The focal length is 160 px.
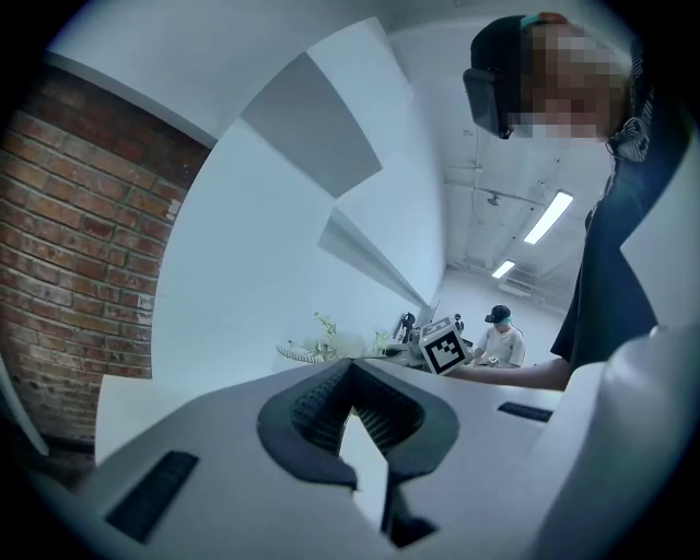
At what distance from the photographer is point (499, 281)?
4198 millimetres

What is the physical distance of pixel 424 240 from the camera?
1.911 m

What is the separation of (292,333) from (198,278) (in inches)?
25.08

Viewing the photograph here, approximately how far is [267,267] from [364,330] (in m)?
1.394

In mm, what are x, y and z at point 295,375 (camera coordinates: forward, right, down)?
(84, -32, 55)

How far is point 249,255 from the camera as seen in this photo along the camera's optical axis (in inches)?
16.17

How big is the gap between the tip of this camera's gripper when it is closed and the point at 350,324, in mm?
1334

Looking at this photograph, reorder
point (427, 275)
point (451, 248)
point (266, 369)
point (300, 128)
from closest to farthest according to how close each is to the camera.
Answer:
point (300, 128) < point (266, 369) < point (427, 275) < point (451, 248)

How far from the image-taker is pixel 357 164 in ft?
1.546

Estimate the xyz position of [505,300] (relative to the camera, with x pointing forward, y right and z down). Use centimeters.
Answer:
(398.5, 473.3, 63.8)

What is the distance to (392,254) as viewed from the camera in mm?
1238

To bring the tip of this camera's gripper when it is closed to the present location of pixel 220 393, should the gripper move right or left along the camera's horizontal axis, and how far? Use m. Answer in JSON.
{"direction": "left", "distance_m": 0.067}

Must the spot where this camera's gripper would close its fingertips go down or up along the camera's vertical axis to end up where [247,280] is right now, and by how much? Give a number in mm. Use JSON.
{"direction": "up", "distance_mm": 50}

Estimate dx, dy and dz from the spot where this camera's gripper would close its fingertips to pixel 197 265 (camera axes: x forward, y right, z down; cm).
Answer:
(20.0, -37.6, -8.8)

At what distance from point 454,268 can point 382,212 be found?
4.869 meters

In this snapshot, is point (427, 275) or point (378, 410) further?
point (427, 275)

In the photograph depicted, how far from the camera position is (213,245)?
0.330 m

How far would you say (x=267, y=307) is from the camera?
50.2 centimetres

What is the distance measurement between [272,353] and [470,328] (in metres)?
5.276

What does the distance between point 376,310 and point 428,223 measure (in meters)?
1.207

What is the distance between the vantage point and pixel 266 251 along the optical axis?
447 millimetres

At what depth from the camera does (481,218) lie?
96.38 inches

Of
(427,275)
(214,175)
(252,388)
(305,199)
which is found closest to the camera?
(252,388)

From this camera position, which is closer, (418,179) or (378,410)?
(378,410)

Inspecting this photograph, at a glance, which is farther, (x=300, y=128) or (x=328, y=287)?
(x=328, y=287)

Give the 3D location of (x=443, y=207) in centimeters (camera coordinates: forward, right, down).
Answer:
(238.4, 150.1, -118.6)

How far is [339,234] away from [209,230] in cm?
70.2
